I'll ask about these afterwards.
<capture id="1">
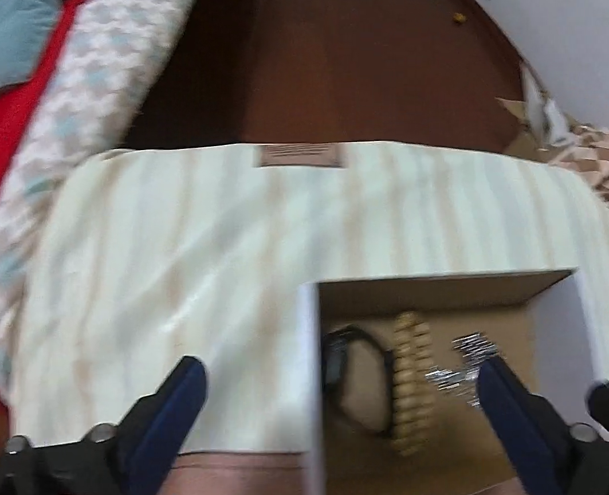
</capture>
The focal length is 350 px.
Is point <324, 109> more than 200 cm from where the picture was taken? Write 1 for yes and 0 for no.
0

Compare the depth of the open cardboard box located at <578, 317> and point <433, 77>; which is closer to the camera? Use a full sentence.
In this photo, of the open cardboard box located at <578, 317> and point <433, 77>, the one closer to the camera is the open cardboard box located at <578, 317>.

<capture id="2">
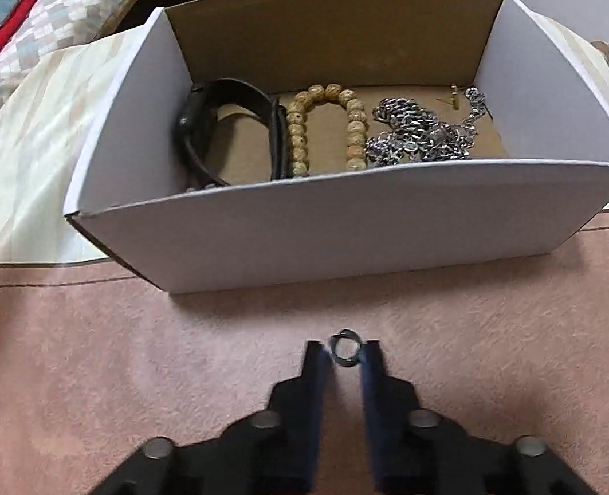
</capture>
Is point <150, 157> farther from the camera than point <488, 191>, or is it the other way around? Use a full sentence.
Ranking point <150, 157> and point <488, 191> by depth, the farther comes out as point <150, 157>.

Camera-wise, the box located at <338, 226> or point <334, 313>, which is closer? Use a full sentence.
In the depth comparison of the box located at <338, 226> and point <334, 313>, the closer one is the box located at <338, 226>.

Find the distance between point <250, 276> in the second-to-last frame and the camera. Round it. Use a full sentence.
The z-distance from the camera to point <250, 276> in the second-to-last frame is 25 cm.

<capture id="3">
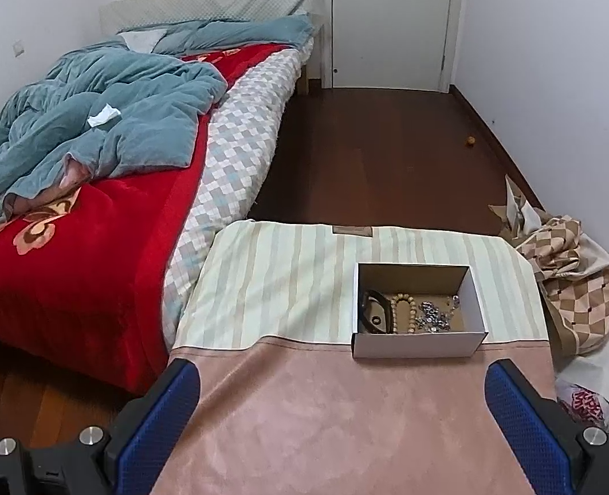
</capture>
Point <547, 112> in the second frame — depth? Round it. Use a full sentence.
The camera's distance to point <547, 112> in the second frame comes out to 12 cm.

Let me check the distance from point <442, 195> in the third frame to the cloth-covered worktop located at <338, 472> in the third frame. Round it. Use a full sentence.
Measured in 3D, the distance from point <442, 195> in the third frame to the cloth-covered worktop located at <338, 472> in the third frame is 132 cm.

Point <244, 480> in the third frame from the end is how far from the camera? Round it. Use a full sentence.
Point <244, 480> in the third frame from the end has a depth from the camera of 19 cm.

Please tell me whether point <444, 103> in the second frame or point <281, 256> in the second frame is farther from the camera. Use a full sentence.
Comparing point <281, 256> in the second frame and point <444, 103> in the second frame, the more distant object is point <444, 103> in the second frame.

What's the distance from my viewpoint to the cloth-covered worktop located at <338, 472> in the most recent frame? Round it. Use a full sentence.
The estimated depth of the cloth-covered worktop located at <338, 472> in the most recent frame from the camera is 36 cm.

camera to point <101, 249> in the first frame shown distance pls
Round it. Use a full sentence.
The camera sees point <101, 249> in the first frame shown at a depth of 27 cm.

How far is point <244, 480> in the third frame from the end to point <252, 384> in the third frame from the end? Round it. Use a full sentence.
The vector from point <244, 480> in the third frame from the end to point <252, 384> in the third frame from the end has a length of 7 cm.

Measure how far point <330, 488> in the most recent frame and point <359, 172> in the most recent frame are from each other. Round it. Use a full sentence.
From point <330, 488> in the most recent frame to point <359, 172> in the most recent frame it is 139 cm.

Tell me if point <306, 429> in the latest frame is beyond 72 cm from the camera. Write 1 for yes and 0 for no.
0

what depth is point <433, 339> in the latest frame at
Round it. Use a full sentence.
The camera sees point <433, 339> in the latest frame at a depth of 42 cm.

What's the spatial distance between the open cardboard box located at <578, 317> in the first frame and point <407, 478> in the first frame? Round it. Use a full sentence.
The segment joining the open cardboard box located at <578, 317> in the first frame and point <407, 478> in the first frame has a length of 15 cm.

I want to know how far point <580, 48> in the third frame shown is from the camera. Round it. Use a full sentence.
From where the picture was taken, point <580, 48> in the third frame shown is about 81 cm away.

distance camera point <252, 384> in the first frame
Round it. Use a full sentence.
From the lens, point <252, 384> in the first frame is about 22 cm away.

